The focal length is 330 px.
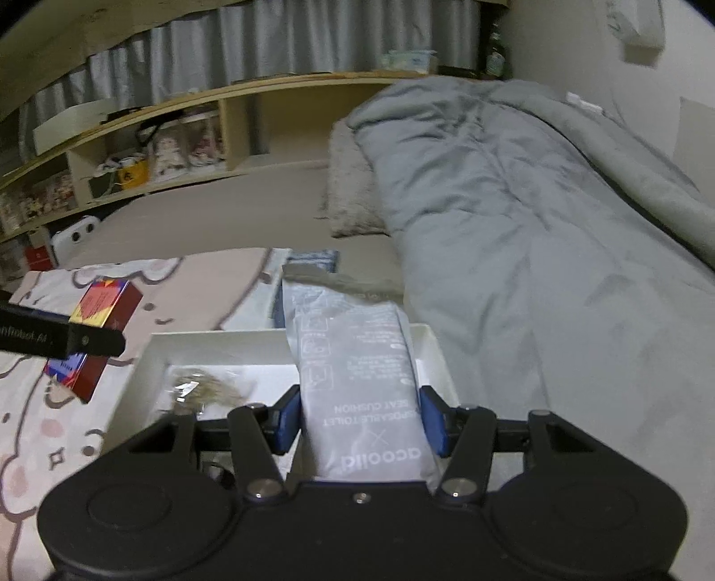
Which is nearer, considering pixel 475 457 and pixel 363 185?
pixel 475 457

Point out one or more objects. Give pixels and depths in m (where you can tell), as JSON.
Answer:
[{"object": "crumpled clear bag", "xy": [201, 389]}, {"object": "wooden shelf", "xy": [179, 147], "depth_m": 0.955}, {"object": "white tray", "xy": [431, 339], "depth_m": 0.333}, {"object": "grey duvet", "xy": [536, 223], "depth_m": 0.369}, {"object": "fuzzy pillow", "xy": [353, 196], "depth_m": 0.643}]

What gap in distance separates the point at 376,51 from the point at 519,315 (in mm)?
1192

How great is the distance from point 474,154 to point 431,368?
38.1cm

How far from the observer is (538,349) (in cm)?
24.2

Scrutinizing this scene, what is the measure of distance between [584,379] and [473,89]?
73.8 cm

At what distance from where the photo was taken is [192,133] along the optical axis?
93.8 cm

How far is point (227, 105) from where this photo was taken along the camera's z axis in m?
0.817

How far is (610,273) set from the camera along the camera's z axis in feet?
0.752

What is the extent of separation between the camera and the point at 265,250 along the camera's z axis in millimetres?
536

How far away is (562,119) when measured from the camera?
0.450m

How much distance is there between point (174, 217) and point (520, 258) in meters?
0.808

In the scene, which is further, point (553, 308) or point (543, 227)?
point (543, 227)

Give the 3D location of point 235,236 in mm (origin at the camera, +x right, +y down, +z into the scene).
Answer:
(-274, -157, 655)

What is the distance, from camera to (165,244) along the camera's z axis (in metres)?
0.633

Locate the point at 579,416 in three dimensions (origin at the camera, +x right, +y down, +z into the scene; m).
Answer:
(0.143, 0.071, 0.181)

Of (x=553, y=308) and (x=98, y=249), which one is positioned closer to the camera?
(x=553, y=308)

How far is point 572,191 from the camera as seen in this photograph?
37.3cm
